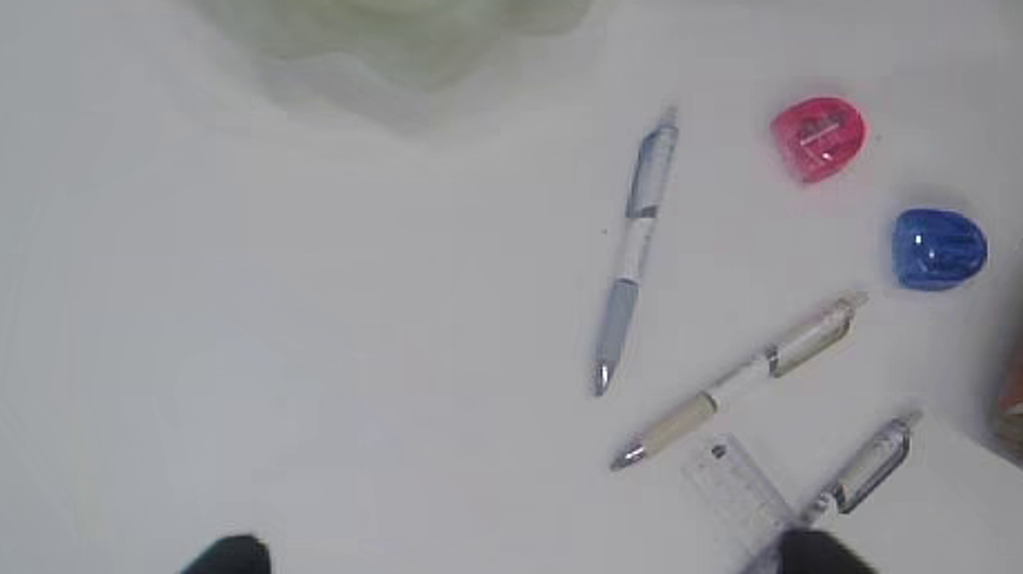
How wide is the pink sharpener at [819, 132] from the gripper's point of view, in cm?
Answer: 4.0cm.
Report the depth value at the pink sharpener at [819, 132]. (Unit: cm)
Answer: 52.5cm.
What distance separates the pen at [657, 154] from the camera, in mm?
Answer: 522mm.
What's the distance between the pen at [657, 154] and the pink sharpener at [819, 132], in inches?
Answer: 3.1in.
